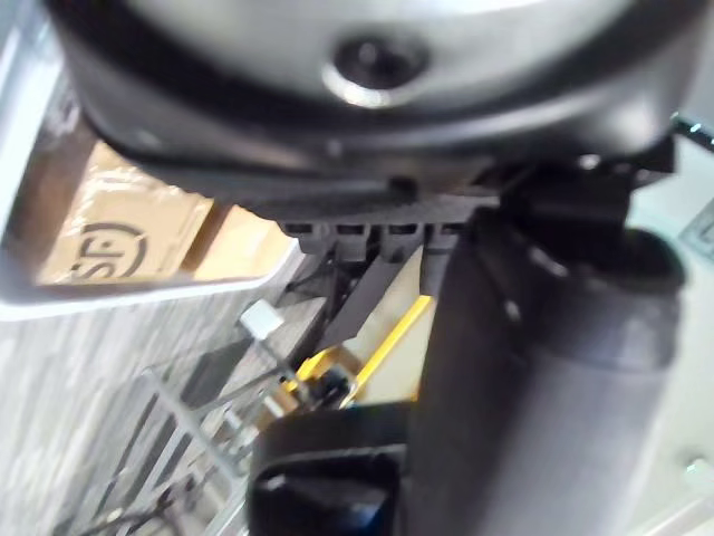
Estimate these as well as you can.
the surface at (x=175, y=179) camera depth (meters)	0.058
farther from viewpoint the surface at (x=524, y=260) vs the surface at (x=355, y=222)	surface at (x=355, y=222)
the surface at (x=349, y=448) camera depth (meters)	0.092
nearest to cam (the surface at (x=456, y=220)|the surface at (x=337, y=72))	surface at (x=337, y=72)
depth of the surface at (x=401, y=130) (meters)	0.045
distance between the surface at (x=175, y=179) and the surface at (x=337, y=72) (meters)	0.035
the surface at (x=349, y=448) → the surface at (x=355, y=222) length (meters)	0.061
